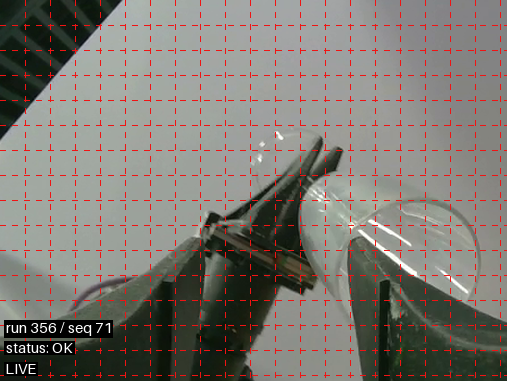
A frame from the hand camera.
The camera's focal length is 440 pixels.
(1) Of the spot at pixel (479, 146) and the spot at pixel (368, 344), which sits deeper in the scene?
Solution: The more distant is the spot at pixel (479, 146).
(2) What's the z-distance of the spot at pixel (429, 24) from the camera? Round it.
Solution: Its depth is about 70 cm.
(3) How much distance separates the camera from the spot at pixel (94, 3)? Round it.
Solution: About 247 cm from the camera.
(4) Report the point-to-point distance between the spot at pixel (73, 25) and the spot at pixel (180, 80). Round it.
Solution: approx 205 cm
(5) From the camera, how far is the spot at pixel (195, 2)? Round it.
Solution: Its depth is about 75 cm.
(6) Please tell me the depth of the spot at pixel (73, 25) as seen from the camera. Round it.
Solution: Roughly 247 cm.
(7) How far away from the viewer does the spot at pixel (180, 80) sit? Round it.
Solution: 74 cm from the camera.
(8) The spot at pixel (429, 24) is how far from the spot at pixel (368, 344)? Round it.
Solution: 71 cm
